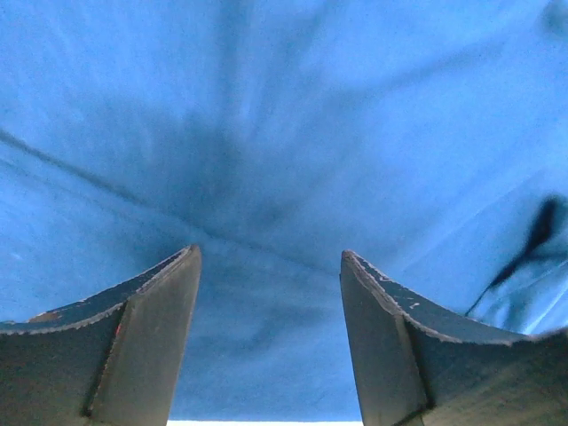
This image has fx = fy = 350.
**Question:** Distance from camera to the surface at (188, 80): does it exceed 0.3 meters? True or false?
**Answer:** False.

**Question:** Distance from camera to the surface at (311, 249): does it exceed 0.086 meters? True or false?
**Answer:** True.

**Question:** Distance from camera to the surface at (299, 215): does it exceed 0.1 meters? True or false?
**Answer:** True.

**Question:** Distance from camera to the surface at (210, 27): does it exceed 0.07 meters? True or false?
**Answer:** True.

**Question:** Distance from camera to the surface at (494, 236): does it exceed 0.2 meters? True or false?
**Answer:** True.

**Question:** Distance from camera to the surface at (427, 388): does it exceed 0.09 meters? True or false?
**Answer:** False.

